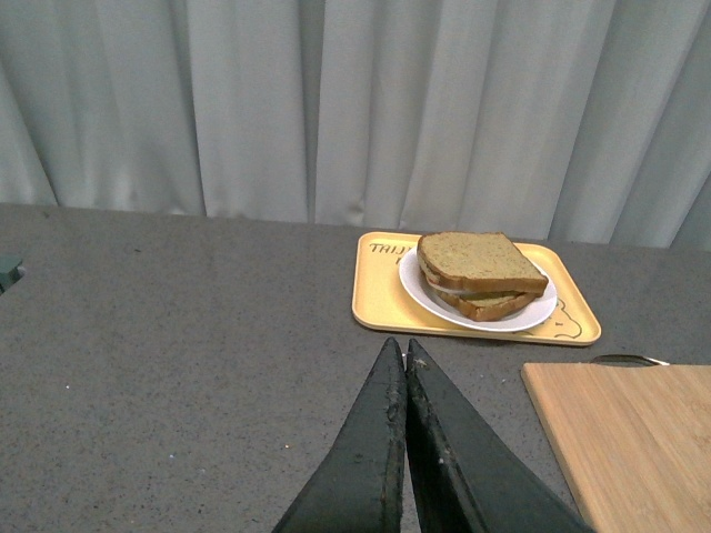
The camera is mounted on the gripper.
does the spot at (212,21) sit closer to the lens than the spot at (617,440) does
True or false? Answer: False
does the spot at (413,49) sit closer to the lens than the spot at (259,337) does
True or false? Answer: False
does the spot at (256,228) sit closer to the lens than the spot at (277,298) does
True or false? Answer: False
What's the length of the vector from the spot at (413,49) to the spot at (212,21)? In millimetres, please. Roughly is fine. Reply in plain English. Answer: approx 269 millimeters
